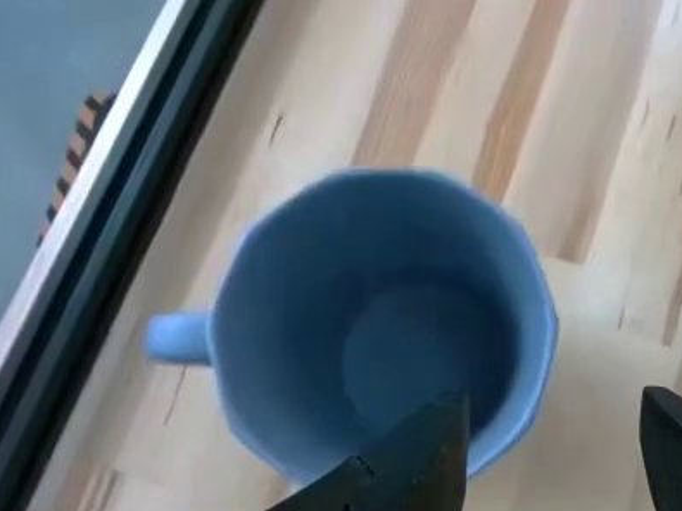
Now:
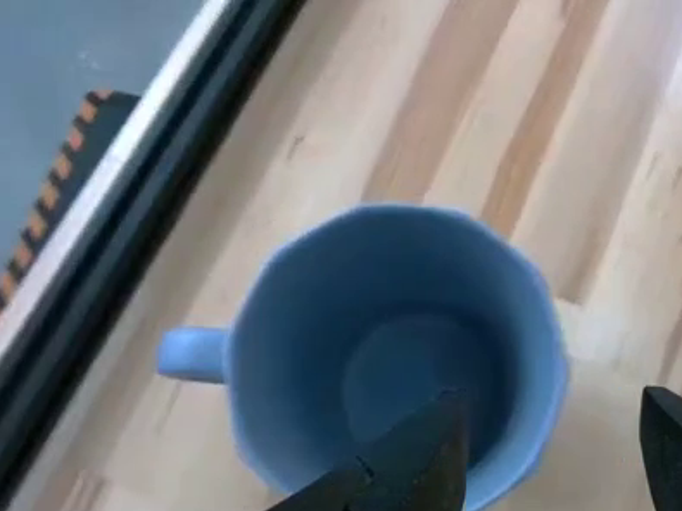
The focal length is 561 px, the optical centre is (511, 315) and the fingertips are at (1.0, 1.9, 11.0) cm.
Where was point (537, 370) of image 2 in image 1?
[531, 336]
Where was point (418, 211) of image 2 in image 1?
[398, 175]
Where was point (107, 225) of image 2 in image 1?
[92, 226]
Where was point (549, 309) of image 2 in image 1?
[541, 277]
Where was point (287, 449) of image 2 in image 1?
[286, 430]
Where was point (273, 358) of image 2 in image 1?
[260, 337]
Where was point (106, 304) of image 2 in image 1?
[100, 302]
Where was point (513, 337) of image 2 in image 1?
[508, 303]
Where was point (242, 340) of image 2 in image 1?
[225, 322]
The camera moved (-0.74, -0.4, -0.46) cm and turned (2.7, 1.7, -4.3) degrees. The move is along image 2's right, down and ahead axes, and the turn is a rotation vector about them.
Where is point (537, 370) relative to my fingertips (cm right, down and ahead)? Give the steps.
Same point in image 1: (531, 336)
Lens distortion: small
Corrected for the turn = (531, 336) rotated by (-2.7, -1.7, 4.3) degrees = (512, 363)
Parallax in x = 512 - 537 = -25 px
Pixels from centre = 512 - 511 = 1 px
Depth = (focal length * move right - pixels from centre * move ahead) / parallax = (561 * (-0.74) - 1 * (-0.46)) / (-25) = (-415.14 - (-0.46)) / (-25) = -414.68 / (-25) = 16.6 cm
Right of the camera = (x - centre x) * depth / focal length = (537 - 511) * 16.6 / 561 = 0.8 cm
Down from the camera = (y - centre y) * depth / focal length = (370 - 315) * 16.6 / 561 = 1.6 cm
From the fingertips = (right, down, depth) - fingertips = (0.8, 1.6, 16.6) - (1.0, 1.9, 11.0) = (-0.2, -0.3, 5.6) cm
Between the fingers? no
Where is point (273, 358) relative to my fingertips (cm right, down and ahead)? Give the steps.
Same point in image 1: (260, 337)
Lens distortion: small
Corrected for the turn = (260, 337) rotated by (-2.7, -1.7, 4.3) degrees = (237, 344)
Parallax in x = 237 - 273 = -36 px
Pixels from centre = 237 - 511 = -274 px
Depth = (focal length * move right - pixels from centre * move ahead) / parallax = (561 * (-0.74) - (-274) * (-0.46)) / (-36) = (-415.14 - 126.04) / (-36) = -541.18 / (-36) = 15.0 cm
Right of the camera = (x - centre x) * depth / focal length = (273 - 511) * 15.0 / 561 = -6.4 cm
Down from the camera = (y - centre y) * depth / focal length = (358 - 315) * 15.0 / 561 = 1.1 cm
From the fingertips = (right, down, depth) - fingertips = (-6.4, 1.1, 15.0) - (1.0, 1.9, 11.0) = (-7.4, -0.8, 4.0) cm
Between the fingers? no
